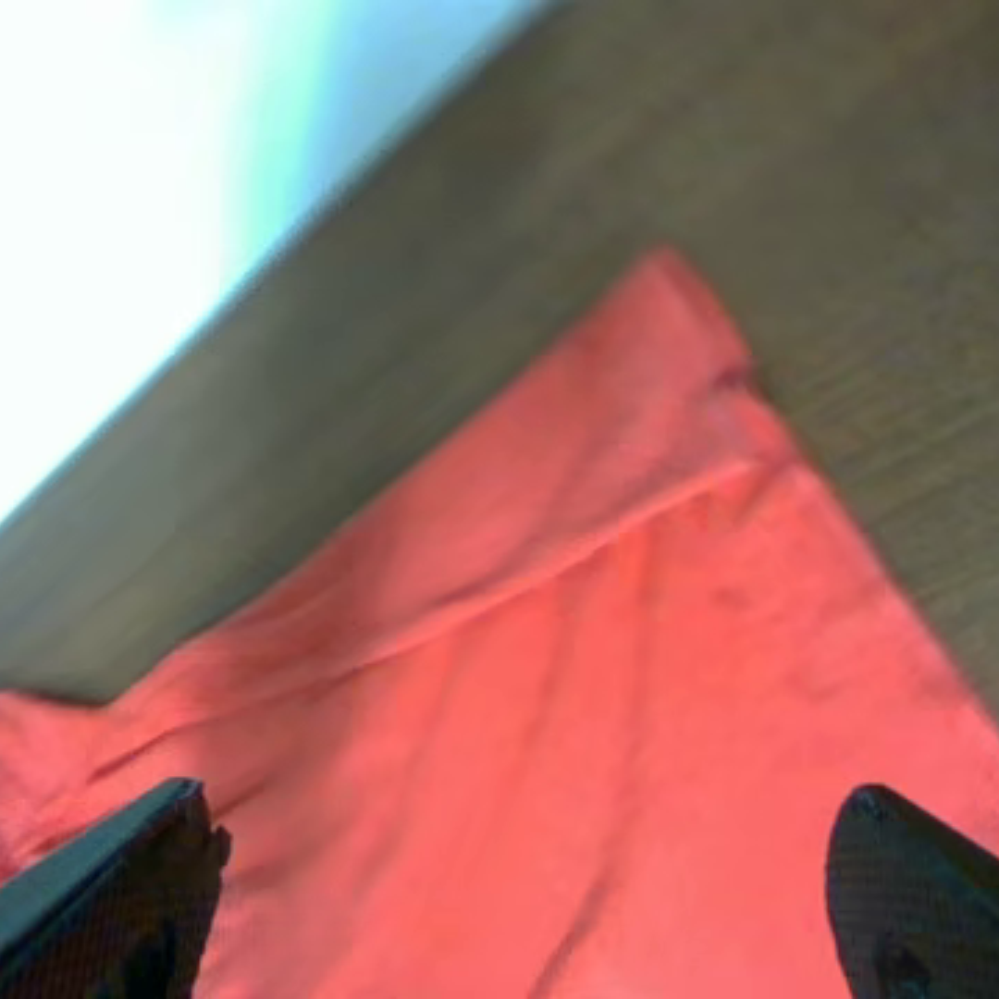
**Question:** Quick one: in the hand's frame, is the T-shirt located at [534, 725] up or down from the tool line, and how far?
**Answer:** Down: 185 millimetres.

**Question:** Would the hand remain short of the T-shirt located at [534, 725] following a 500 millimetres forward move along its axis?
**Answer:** No.

